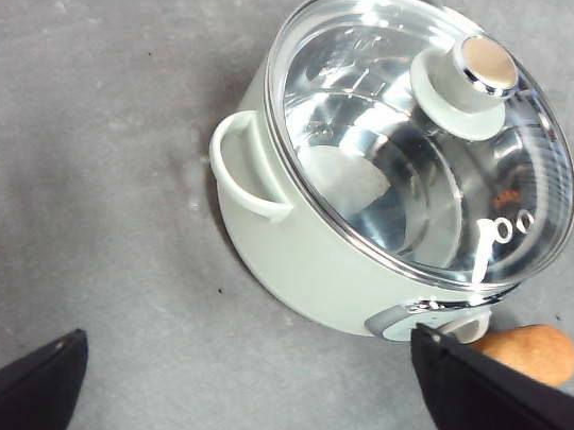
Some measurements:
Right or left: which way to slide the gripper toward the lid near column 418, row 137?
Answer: right
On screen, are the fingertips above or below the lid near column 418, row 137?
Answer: below
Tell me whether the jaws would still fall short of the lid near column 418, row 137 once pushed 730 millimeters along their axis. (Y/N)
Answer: N
